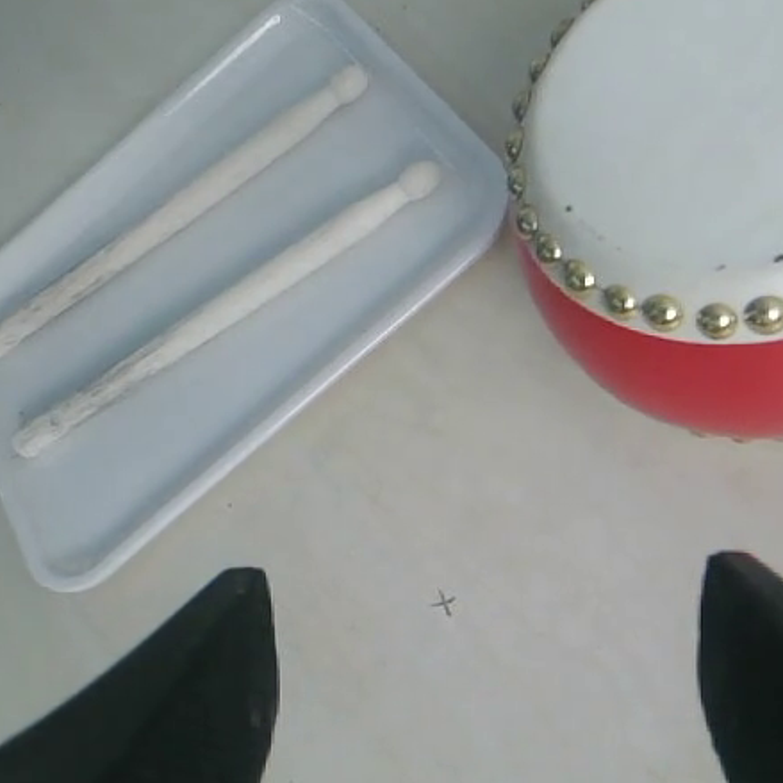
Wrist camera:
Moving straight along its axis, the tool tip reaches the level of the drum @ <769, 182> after 11 cm.
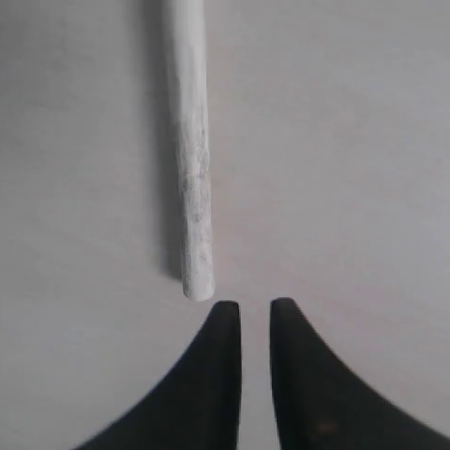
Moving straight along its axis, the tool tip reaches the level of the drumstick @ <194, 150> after 7 cm.
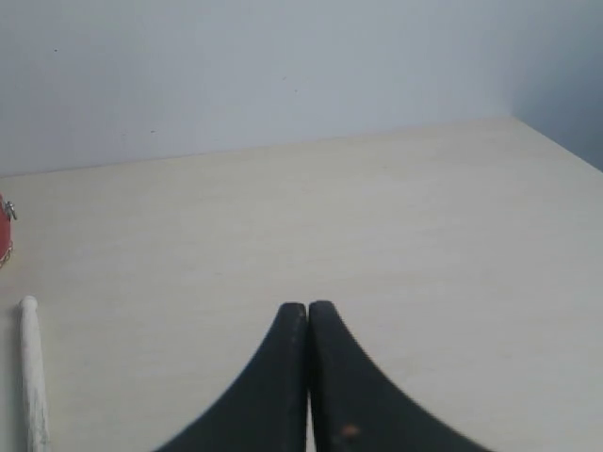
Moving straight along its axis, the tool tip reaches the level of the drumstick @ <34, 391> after 17 cm.
